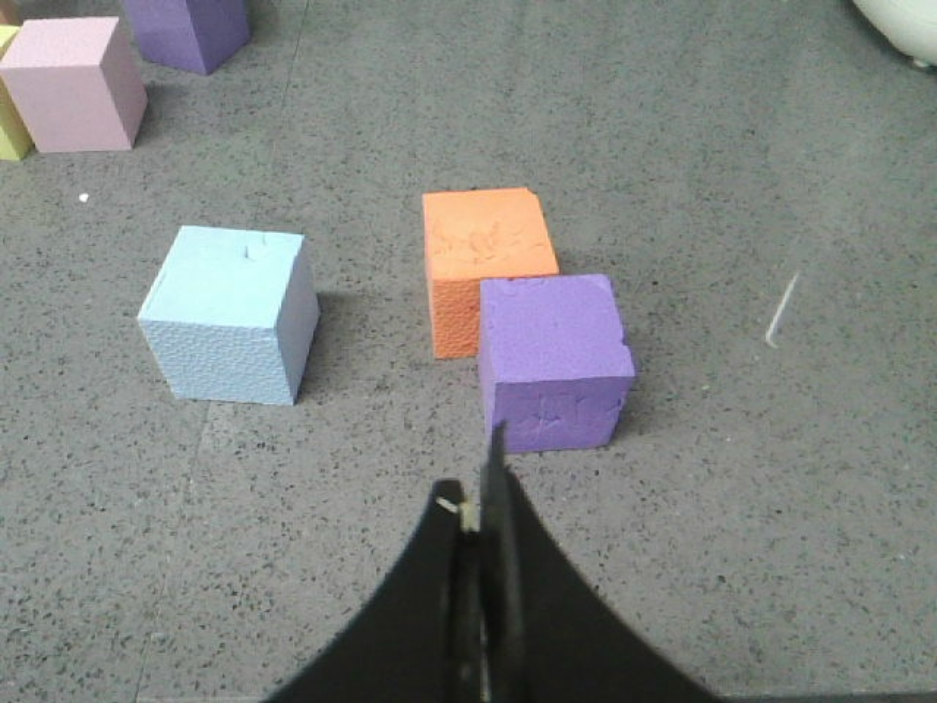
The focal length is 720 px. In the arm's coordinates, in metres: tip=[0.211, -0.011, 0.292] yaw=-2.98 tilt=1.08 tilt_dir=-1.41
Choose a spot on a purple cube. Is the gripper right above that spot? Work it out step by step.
Purple cube: at (554, 355)
Going straight down, the gripper lands: below the picture
Gap right in the picture ~ 0.032 m
Gap up in the picture ~ 0.141 m
Picture right, in the arm's axes = (cos(yaw), sin(yaw)) = (cos(-2.98), sin(-2.98)) = (-0.987, -0.161)
Picture up, in the arm's axes = (-sin(yaw), cos(yaw)) = (0.161, -0.987)
Move = gap right * picture right + gap up * picture up = 0.032 * (-0.987, -0.161) + 0.141 * (0.161, -0.987) = (-0.009, -0.144) m
Goal = tip + move = (0.211, -0.011) + (-0.009, -0.144) = (0.202, -0.155) m
Length of the move = sqrt((-0.009)**2 + (-0.144)**2) = 0.144 m
Lined up (within 0.02 m)? 0.144 >= 0.02, so no
